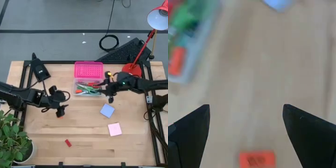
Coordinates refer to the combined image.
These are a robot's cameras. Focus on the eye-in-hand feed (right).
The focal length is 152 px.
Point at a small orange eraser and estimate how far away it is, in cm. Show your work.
Pixel: (256, 159)
Opposite edges: (239, 159), (276, 159)
Span in pixels = 276 - 239 = 37 px
True span ≈ 5.1 cm
Depth = focal length * true span / span in pixels = 152 * 5.1 / 37 = 21.0 cm
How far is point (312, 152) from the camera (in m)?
0.075
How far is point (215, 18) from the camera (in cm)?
29.6
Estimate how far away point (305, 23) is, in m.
0.282
